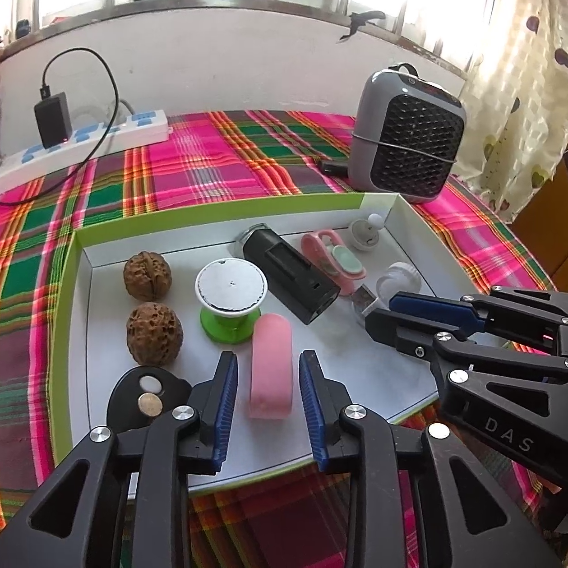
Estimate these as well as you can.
object width the pink case at (271, 365) (mm):
16
camera depth of the plaid tablecloth at (200, 161) (mm):
266
3D distance between the plaid tablecloth at (200, 161) and the shallow white tray at (408, 220) (mm):
211
